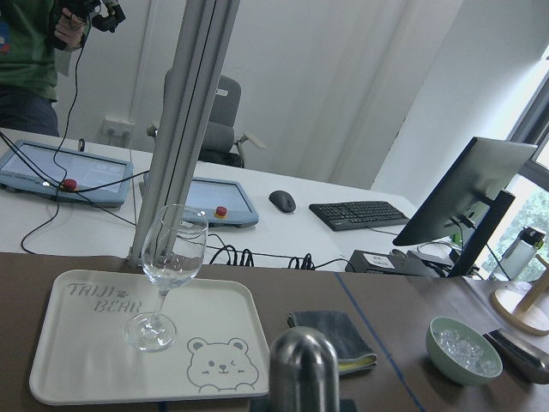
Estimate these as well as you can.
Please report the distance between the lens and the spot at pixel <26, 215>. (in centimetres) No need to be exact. 87 centimetres
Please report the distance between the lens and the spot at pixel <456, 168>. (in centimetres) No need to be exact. 90 centimetres
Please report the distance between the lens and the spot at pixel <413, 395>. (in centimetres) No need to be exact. 67 centimetres
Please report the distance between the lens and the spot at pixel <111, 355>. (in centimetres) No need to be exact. 52 centimetres
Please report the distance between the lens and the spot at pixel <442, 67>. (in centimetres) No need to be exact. 227 centimetres
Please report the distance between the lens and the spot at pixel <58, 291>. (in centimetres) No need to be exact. 58 centimetres
